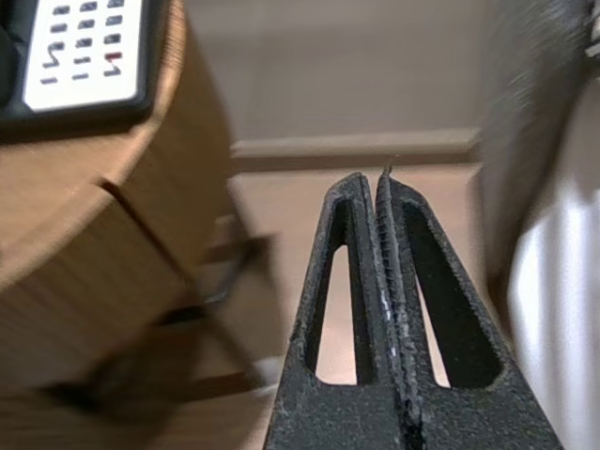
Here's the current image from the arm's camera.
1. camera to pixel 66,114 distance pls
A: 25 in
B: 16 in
B: 16 in
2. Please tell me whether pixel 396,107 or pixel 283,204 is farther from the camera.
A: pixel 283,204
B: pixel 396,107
A: pixel 283,204
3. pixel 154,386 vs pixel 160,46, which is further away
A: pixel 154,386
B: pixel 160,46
A: pixel 154,386
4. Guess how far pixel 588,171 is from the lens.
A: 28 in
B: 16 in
B: 16 in
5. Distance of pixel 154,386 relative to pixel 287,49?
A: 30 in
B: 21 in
B: 21 in
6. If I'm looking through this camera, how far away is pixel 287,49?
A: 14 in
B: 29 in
B: 29 in
